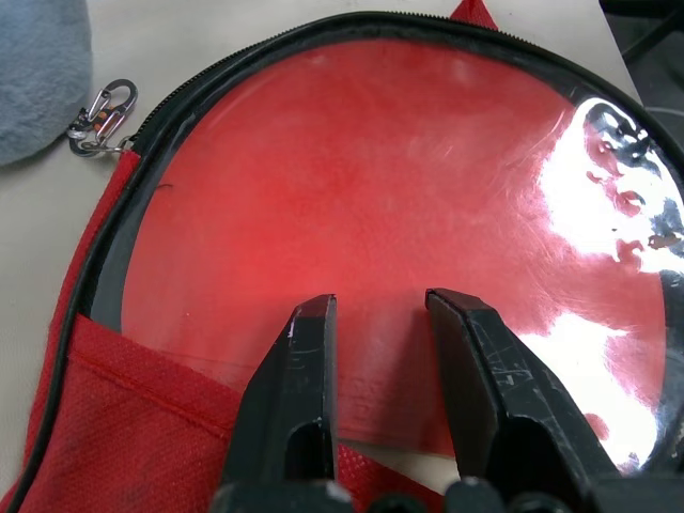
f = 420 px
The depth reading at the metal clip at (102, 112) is 14.1cm.
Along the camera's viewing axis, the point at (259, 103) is 13.6cm out.
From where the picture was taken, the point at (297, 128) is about 13.3cm away.
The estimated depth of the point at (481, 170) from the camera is 13.0cm.
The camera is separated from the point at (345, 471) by 8.5cm.
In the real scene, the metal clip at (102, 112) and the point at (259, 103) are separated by 5.4cm, point to point.
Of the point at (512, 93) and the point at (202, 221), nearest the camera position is the point at (202, 221).
